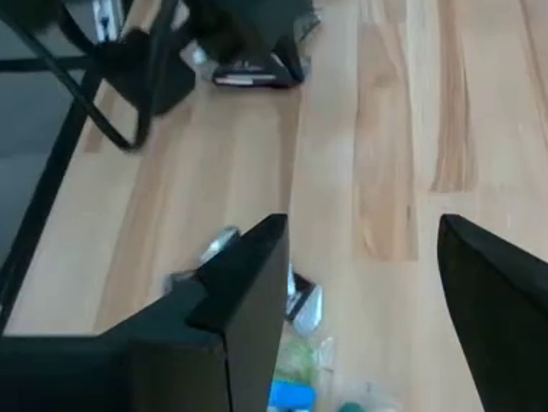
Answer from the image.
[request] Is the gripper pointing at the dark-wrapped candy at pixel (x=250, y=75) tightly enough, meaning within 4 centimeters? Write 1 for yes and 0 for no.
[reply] 0
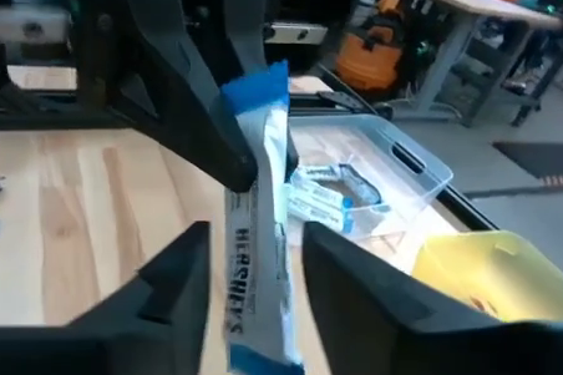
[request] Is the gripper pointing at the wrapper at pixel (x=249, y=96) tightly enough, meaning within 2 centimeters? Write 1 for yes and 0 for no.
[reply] 0
